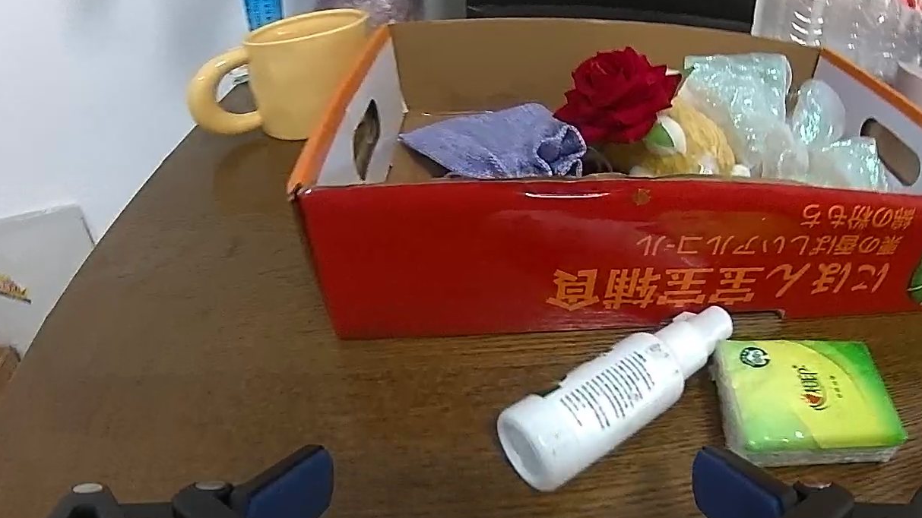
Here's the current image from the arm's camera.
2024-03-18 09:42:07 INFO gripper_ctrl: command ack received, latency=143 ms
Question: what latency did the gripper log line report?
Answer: the log line reported a latency of 143 ms.

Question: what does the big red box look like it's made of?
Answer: it looks like it's made of cardboard.

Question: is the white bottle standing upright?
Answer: no, it's lying on its side

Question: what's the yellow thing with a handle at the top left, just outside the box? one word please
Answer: mug

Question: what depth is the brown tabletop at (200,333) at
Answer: 22.8 centimetres.

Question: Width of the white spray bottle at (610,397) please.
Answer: 2.7 centimetres.

